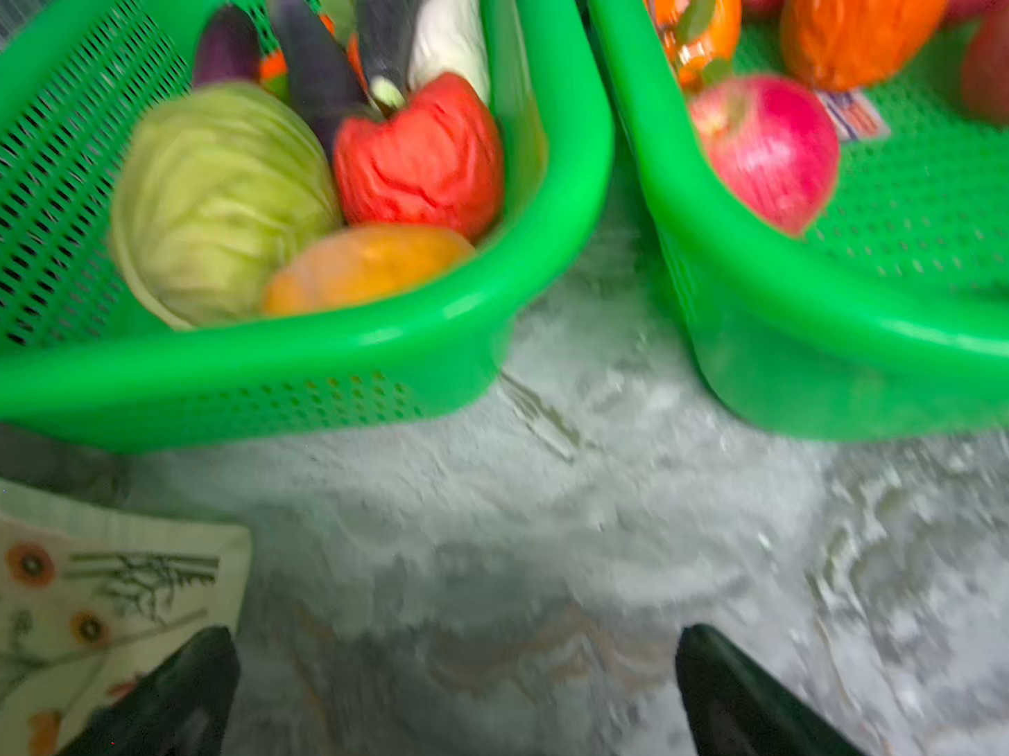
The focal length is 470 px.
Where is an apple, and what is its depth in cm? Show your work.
Pixel: (765, 147)
Edges: (707, 87), (832, 194)
Span in the image = √((832 - 707)² + (194 - 87)²) = 165 px
Real span ≈ 5.8 cm
Depth = focal length × real span / span in the image = 470 × 5.8 / 165 = 16.5 cm
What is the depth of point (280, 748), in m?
0.145
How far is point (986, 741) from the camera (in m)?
0.118
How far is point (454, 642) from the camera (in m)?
0.151
